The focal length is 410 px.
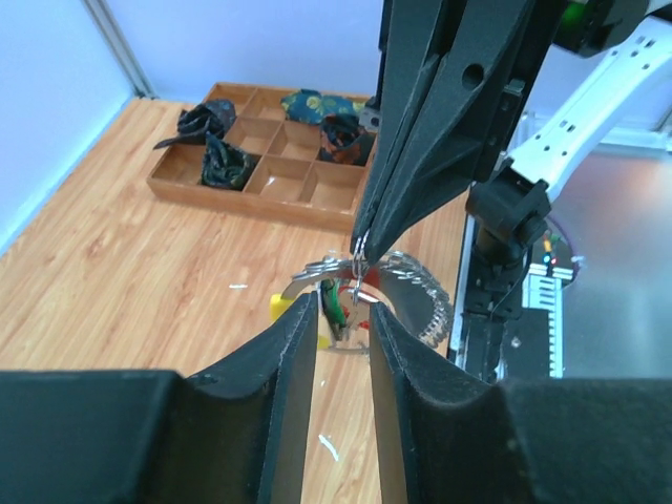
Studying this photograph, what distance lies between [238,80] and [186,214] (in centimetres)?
33.5

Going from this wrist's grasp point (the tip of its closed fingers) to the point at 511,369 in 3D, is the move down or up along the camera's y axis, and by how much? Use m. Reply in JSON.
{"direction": "down", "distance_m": 0.115}

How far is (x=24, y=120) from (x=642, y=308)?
3.197 feet

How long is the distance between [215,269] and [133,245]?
0.498 feet

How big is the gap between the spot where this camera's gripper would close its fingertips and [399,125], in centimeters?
7.5

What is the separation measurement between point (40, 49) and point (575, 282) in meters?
0.920

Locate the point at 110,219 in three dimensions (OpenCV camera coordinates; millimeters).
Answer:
(-385, -59, 677)

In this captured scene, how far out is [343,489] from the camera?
1.411ft

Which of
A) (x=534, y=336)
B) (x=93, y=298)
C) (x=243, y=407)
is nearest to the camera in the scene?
(x=243, y=407)

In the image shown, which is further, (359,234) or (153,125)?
(153,125)

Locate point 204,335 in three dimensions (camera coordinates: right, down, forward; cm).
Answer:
(-18.4, 10.6, 54.4)

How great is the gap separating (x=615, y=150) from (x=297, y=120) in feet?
1.723

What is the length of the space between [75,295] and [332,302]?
0.575 meters

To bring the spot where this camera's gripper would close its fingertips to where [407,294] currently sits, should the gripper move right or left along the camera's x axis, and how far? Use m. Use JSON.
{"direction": "right", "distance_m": 0.030}

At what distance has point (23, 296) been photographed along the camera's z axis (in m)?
0.606

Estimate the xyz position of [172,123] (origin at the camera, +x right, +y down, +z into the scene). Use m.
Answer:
(-0.335, -0.261, 0.805)

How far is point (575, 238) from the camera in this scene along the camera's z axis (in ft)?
1.885

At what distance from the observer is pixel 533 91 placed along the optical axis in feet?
2.307

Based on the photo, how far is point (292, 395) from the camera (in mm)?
89

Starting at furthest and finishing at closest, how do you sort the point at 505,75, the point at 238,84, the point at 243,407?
1. the point at 238,84
2. the point at 505,75
3. the point at 243,407

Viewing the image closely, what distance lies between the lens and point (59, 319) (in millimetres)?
578

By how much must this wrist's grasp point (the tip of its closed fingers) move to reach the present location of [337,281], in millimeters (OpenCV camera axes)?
(-1, -7, 29)

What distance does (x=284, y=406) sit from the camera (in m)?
0.078

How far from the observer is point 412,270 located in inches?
7.20

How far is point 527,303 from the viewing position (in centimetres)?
52.7

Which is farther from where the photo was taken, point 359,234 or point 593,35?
point 593,35

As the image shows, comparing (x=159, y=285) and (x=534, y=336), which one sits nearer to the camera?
(x=534, y=336)
